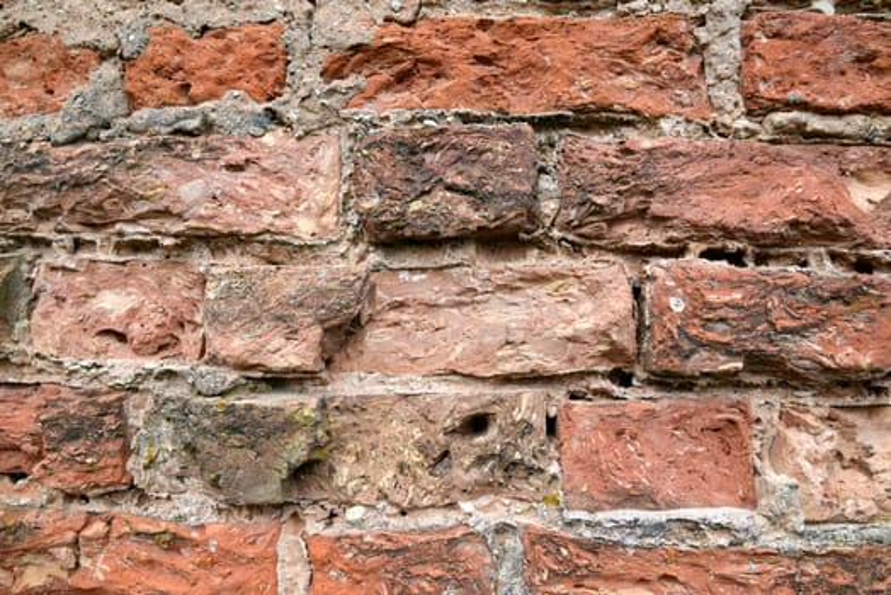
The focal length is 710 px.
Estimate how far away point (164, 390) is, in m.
0.43
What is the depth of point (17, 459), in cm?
44.1
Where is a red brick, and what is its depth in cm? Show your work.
Location: (531, 67)
Edge pixels: (323, 67), (701, 67)
Apparent size = 701 - 323 = 378 px
Real size ~ 22.5 cm
Depth = focal length * real size / apparent size = 710 * 22.5 / 378 = 42.3 cm
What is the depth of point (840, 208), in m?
0.41
